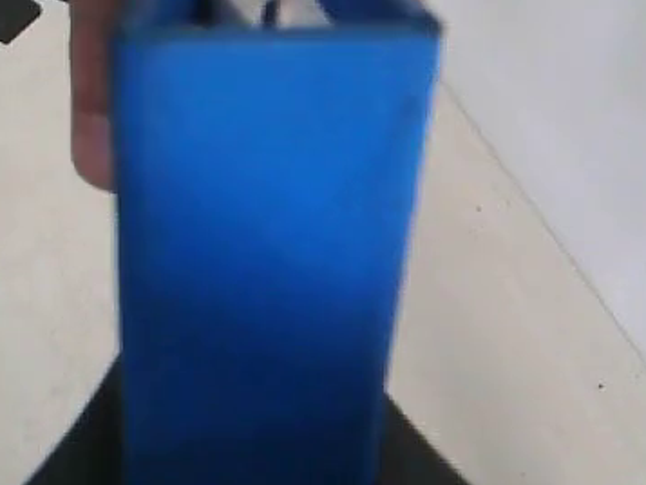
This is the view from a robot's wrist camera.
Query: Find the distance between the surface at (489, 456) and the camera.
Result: about 56.3 centimetres
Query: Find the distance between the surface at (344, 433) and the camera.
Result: about 7.7 centimetres
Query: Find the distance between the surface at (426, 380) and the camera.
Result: about 58.1 centimetres
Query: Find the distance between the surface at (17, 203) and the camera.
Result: about 55.1 centimetres
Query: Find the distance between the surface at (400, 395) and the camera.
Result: about 56.6 centimetres
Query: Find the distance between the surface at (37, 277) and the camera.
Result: about 52.3 centimetres
